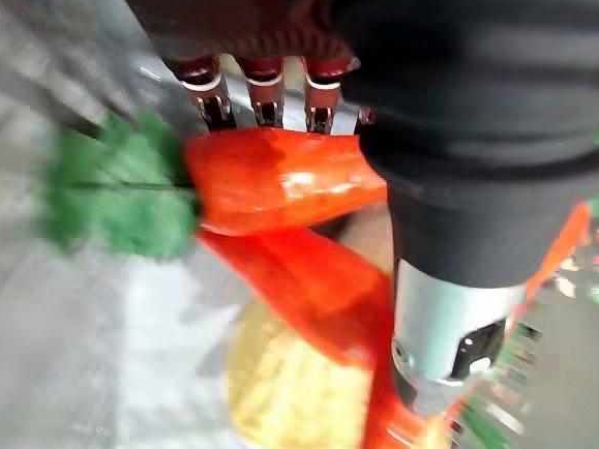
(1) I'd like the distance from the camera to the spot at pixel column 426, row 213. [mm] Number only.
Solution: 68
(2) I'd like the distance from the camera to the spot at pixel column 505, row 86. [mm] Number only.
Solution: 47
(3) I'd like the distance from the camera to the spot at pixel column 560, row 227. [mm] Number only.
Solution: 63
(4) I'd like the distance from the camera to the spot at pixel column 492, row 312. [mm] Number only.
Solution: 77
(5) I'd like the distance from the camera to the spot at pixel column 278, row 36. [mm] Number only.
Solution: 80
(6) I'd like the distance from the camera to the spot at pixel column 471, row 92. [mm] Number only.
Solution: 48
